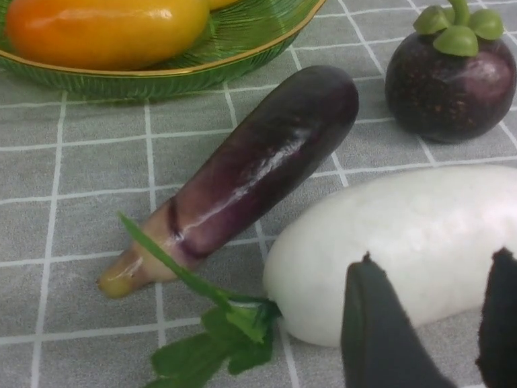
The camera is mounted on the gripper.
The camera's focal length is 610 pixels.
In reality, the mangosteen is 6 cm wide.
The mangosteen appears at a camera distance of 30 cm.
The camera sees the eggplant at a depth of 27 cm.
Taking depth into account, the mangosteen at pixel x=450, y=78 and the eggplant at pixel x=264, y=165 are 10 cm apart.
